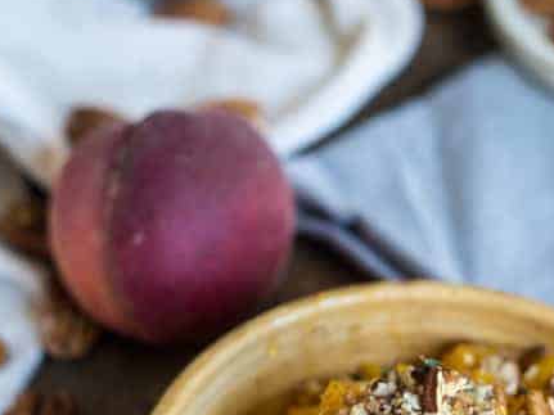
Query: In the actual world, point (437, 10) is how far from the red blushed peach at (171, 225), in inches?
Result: 7.1 inches
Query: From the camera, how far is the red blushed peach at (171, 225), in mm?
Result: 538 millimeters
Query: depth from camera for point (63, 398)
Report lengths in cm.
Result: 56.6 centimeters
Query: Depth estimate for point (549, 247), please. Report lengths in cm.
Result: 59.4 centimeters
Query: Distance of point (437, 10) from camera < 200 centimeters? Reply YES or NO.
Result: YES
